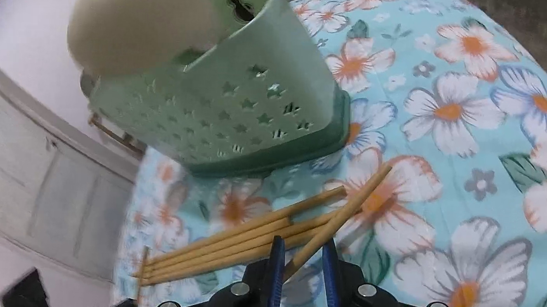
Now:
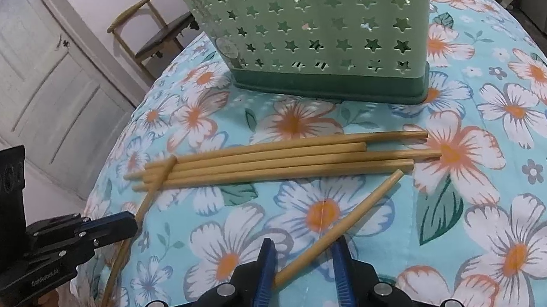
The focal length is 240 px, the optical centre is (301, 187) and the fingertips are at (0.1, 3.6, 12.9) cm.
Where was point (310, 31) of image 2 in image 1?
[209, 128]
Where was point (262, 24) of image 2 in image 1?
[174, 133]
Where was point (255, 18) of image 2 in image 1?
[167, 129]
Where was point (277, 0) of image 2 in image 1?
[169, 114]
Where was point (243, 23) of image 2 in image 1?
[161, 134]
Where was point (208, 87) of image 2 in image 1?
[171, 182]
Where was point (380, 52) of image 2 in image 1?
[275, 122]
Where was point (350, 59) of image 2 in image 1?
[256, 137]
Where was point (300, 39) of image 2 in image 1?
[207, 135]
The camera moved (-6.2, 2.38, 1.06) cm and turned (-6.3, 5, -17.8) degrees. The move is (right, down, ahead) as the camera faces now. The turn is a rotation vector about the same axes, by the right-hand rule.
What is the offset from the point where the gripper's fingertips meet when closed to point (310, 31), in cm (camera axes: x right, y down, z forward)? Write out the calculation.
Match in image 1: (209, 128)
Lens distortion: too large to triangulate
Estimated depth ≈ 12.8 cm
Right of the camera ≈ 0.5 cm
Down from the camera ≈ -9.9 cm
From the fingertips = (right, down, depth) - fingertips = (0.5, -9.9, 12.8) - (0.1, 3.6, 12.9) = (0.4, -13.5, -0.1) cm
Would the fingertips close on that exact spot? no
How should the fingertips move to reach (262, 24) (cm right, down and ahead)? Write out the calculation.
Match in image 1: (174, 133)
Lens distortion: too large to triangulate
Estimated depth ≈ 13.4 cm
Right of the camera ≈ -2.7 cm
Down from the camera ≈ -11.1 cm
From the fingertips = (right, down, depth) - fingertips = (-2.7, -11.1, 13.4) - (0.1, 3.6, 12.9) = (-2.8, -14.7, 0.5) cm
Would the fingertips close on that exact spot? no
